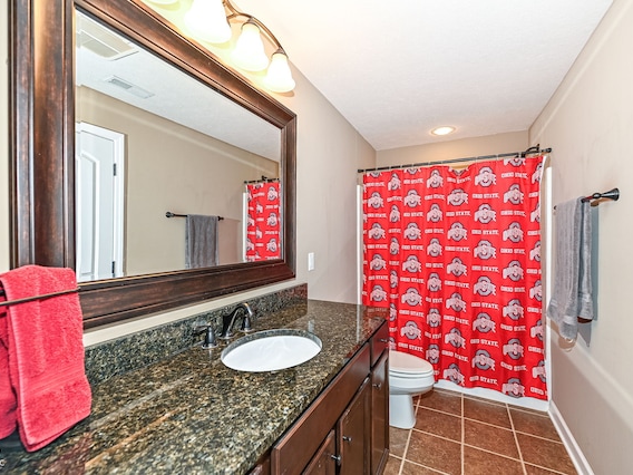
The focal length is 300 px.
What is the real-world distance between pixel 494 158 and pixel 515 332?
4.49ft

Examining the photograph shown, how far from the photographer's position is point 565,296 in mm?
1595

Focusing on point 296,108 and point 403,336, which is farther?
point 403,336

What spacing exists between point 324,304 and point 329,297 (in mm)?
494

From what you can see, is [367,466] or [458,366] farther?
[458,366]

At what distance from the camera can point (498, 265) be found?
228 centimetres

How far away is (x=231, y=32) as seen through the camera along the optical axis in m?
1.17

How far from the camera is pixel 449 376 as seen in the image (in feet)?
8.06

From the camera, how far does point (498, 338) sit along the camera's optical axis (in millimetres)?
2293

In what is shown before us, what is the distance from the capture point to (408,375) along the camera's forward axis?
6.25 ft

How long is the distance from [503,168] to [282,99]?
5.66 ft

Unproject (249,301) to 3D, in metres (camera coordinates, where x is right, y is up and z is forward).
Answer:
(-0.32, -0.30, 1.37)

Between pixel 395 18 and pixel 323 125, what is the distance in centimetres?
80

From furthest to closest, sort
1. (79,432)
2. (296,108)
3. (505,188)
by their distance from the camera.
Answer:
(505,188) > (296,108) > (79,432)

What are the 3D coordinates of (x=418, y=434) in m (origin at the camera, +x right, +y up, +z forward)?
(0.66, -1.29, 1.95)

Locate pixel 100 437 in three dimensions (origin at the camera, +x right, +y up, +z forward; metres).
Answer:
(-0.44, -0.40, 0.59)

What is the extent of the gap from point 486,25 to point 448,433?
7.71ft

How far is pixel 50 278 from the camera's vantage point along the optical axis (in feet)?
2.02

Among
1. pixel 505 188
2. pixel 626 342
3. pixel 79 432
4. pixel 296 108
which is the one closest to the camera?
pixel 79 432

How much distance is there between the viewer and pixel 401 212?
8.46 ft

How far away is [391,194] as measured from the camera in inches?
103

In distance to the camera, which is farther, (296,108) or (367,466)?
(296,108)

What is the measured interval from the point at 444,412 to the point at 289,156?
6.97ft
